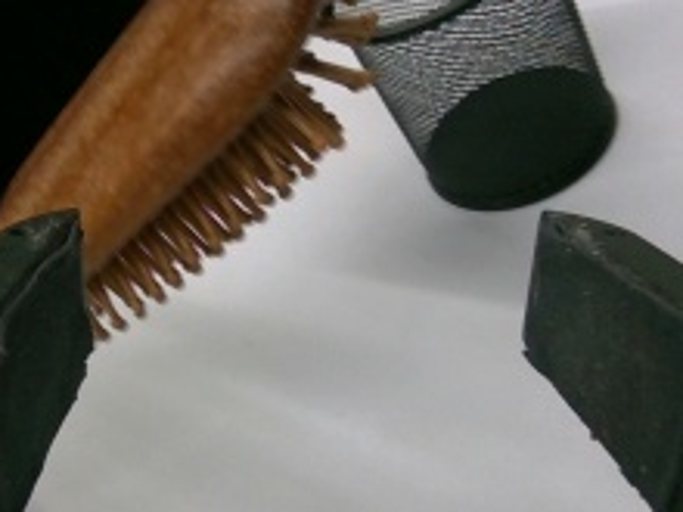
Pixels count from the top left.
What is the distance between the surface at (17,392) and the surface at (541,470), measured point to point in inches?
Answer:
7.2
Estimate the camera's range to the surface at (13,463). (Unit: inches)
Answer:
2.8
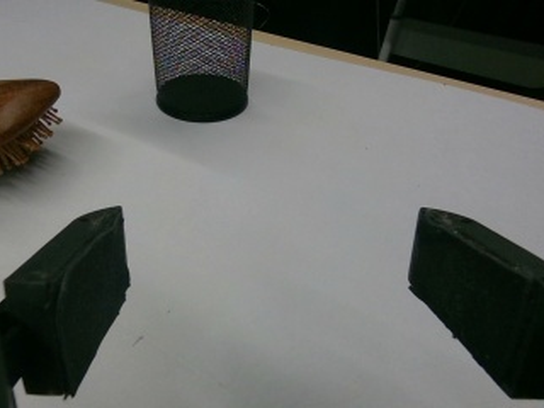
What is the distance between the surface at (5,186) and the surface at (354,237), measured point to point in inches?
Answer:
8.8
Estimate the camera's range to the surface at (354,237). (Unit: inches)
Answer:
9.0
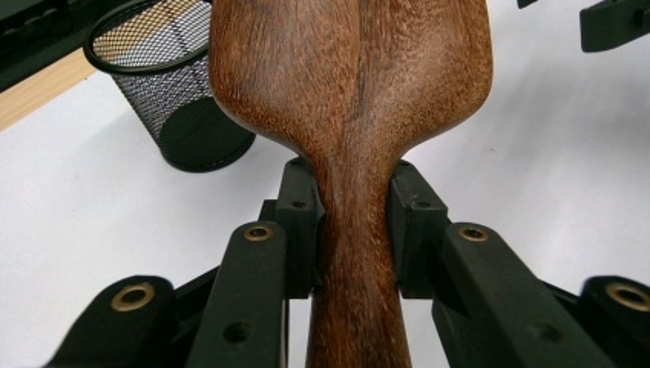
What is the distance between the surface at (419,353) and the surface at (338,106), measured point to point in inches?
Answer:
6.3
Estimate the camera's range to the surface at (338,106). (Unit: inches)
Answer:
3.5
